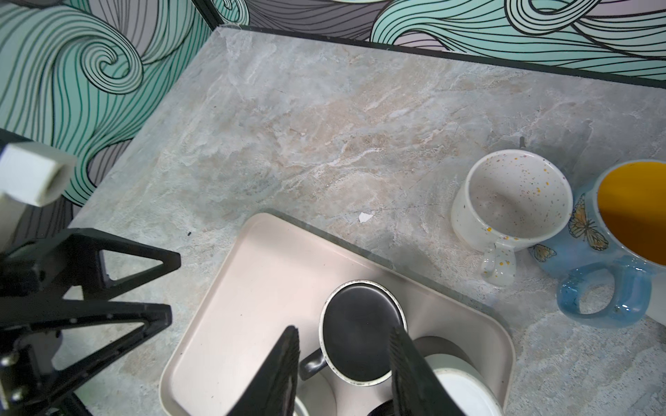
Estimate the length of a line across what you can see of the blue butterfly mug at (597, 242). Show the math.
Physical size ~ 11.6 cm
Edges: (597, 178), (597, 327)
Size in pixels = 327 - 178 = 149 px
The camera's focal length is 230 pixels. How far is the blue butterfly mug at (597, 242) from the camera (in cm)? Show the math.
Depth = focal length * physical size / size in pixels = 230 * 11.6 / 149 = 17.9 cm
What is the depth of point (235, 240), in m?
0.364
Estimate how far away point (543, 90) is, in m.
0.357
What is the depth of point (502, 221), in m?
0.297
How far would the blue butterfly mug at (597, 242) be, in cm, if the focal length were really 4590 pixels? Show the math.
Depth = focal length * physical size / size in pixels = 4590 * 11.6 / 149 = 357.3 cm
